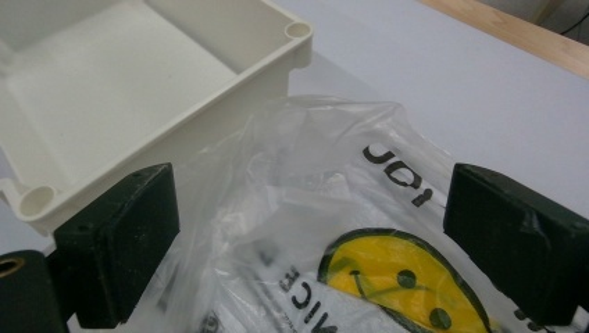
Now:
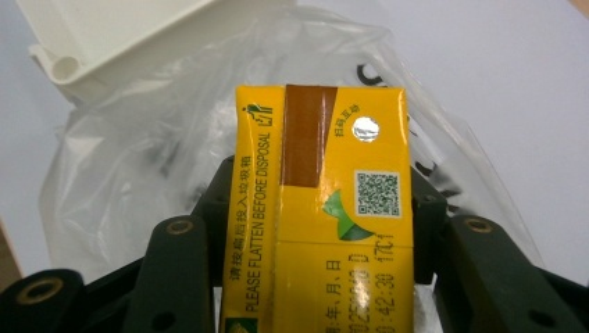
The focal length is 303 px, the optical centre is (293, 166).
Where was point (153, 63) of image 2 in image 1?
hidden
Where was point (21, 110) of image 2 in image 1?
out of view
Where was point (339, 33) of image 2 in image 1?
[347, 115]
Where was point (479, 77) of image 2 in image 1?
[489, 136]
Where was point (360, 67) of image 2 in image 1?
[367, 146]
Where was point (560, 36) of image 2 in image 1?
[549, 87]
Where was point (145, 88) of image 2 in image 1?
hidden
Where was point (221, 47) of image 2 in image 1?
[218, 149]
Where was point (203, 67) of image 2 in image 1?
[200, 173]
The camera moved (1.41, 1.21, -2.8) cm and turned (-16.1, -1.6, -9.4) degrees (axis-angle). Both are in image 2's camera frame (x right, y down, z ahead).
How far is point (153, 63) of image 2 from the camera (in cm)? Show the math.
Match in image 1: hidden, so can't triangulate
Depth by eye: about 18.8 cm
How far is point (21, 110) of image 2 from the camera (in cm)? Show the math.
Match in image 1: out of view, so can't triangulate
Depth by eye: about 25.3 cm
